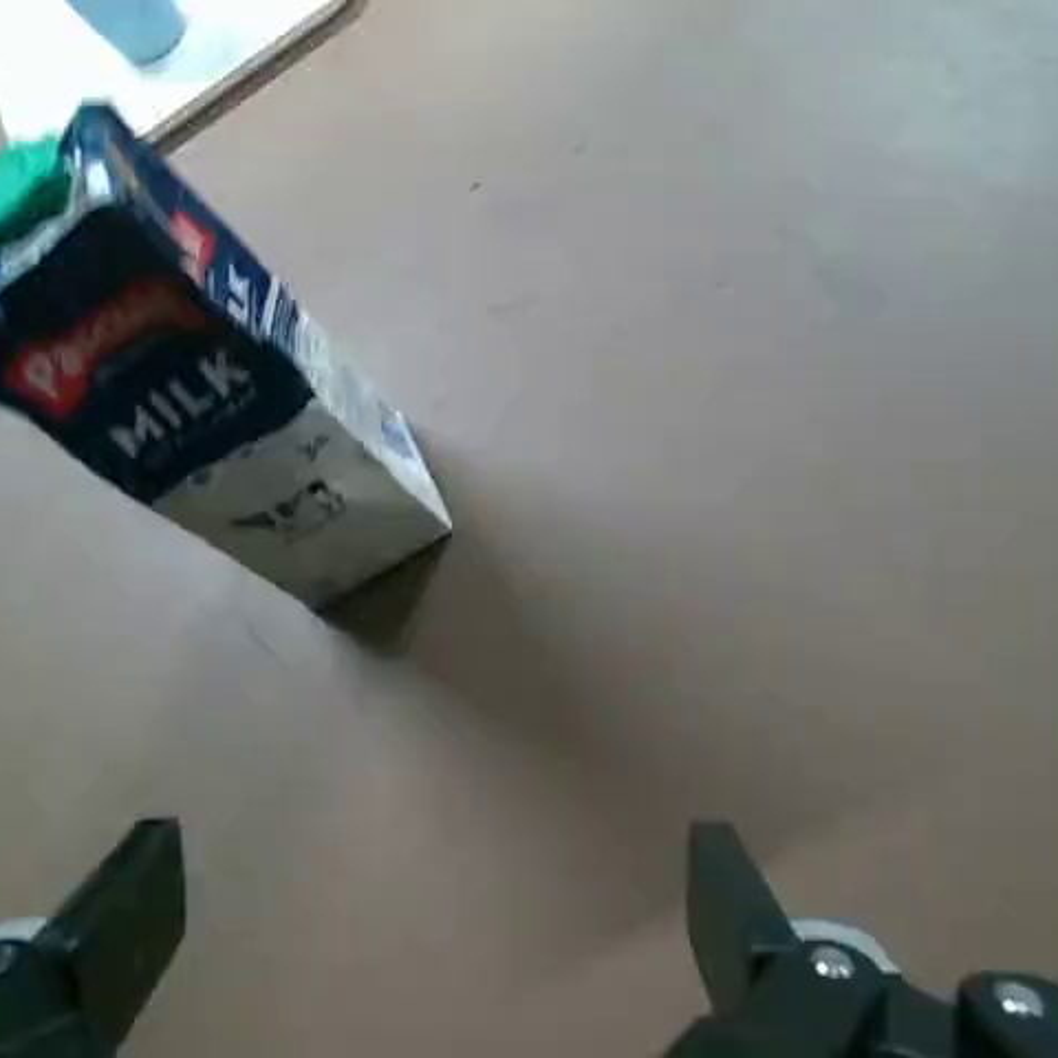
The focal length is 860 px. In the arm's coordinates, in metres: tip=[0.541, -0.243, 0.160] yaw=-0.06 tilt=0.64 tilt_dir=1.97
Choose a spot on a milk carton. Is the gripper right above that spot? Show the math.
Milk carton: at (179, 419)
Spot straight below the gripper: (610, 880)
Error right in the image ~ -0.096 m
Error up in the image ~ 0.124 m
Image right, in the arm's axes = (cos(yaw), sin(yaw)) = (cos(-0.06), sin(-0.06)) = (0.998, -0.060)
Image up, in the arm's axes = (-sin(yaw), cos(yaw)) = (0.060, 0.998)
Move = error right * image right + error up * image up = -0.096 * (0.998, -0.060) + 0.124 * (0.060, 0.998) = (-0.088, 0.130) m
Goal = tip + move = (0.541, -0.243) + (-0.088, 0.130) = (0.453, -0.113) m
Length of the move = sqrt((-0.088)**2 + 0.130**2) = 0.157 m
Lined up (within 0.02 m)? 0.157 >= 0.02, so no
